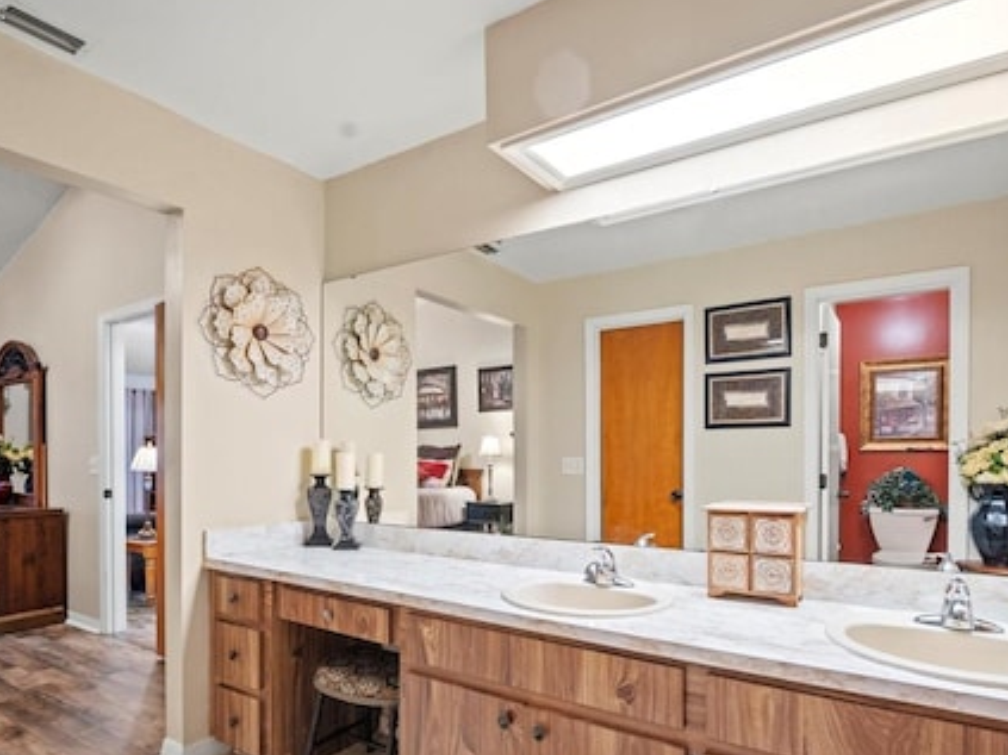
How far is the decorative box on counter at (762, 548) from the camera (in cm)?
170.0
